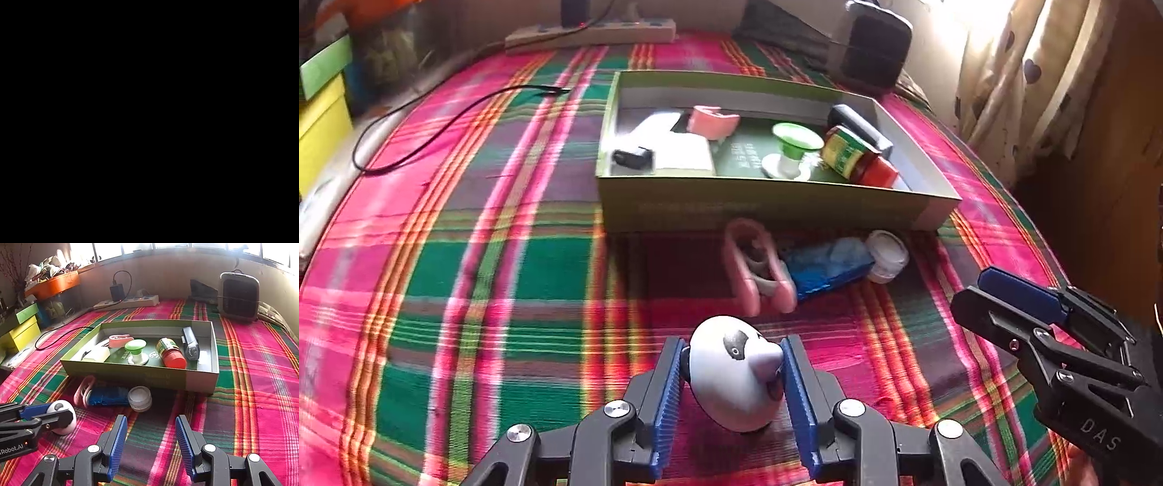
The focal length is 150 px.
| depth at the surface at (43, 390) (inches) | 9.1 |
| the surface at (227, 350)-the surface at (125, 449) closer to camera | surface at (125, 449) |
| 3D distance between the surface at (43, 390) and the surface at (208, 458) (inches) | 11.1 |
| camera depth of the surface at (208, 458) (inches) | 2.6 |
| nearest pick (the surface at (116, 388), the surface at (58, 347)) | surface at (116, 388) |
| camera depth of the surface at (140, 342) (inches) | 9.3 |
